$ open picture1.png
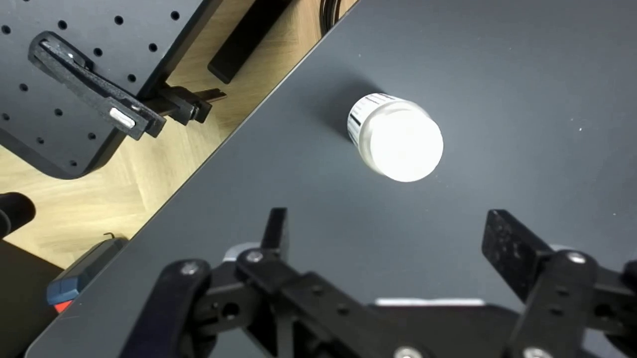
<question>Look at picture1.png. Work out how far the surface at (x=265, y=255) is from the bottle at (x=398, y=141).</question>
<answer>12.3cm or so.</answer>
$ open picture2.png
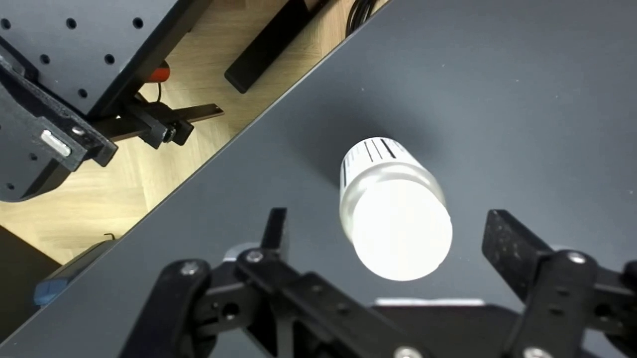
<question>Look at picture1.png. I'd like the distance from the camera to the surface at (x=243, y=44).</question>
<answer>About 96.8cm from the camera.</answer>
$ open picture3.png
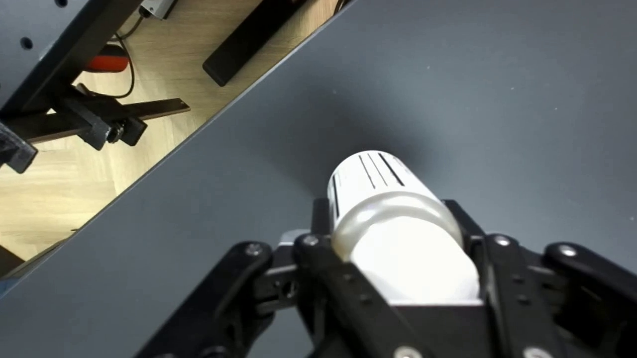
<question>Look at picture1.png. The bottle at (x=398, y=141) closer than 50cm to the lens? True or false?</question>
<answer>True.</answer>
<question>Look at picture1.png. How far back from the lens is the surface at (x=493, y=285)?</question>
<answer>36.8cm or so.</answer>
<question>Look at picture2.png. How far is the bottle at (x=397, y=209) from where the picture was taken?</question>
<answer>14.8cm, roughly.</answer>
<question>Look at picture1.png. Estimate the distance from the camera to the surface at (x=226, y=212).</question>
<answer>33.7cm from the camera.</answer>
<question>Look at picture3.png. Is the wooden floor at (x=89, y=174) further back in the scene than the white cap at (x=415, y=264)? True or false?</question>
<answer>True.</answer>
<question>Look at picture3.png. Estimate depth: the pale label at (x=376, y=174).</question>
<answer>It's 16.3cm away.</answer>
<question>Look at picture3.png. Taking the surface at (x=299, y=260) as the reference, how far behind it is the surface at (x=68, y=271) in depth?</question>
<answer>Roughly 12.3cm.</answer>
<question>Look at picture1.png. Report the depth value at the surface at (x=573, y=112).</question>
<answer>Depth: 31.9cm.</answer>
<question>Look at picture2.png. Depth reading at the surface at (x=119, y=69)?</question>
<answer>Close to 23.4cm.</answer>
